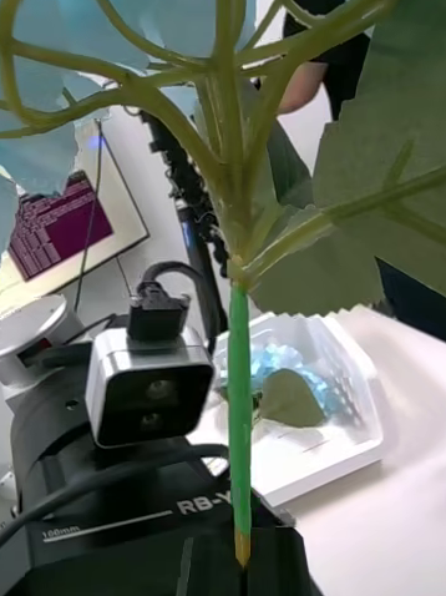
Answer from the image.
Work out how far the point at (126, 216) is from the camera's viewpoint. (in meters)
2.02
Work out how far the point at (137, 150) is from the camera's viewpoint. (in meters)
2.02
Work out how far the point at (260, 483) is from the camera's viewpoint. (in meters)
0.59
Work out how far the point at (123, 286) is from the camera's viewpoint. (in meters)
2.09
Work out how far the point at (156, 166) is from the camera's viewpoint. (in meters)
2.06
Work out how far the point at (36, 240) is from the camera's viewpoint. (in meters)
1.81
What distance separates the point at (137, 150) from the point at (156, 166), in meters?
0.10
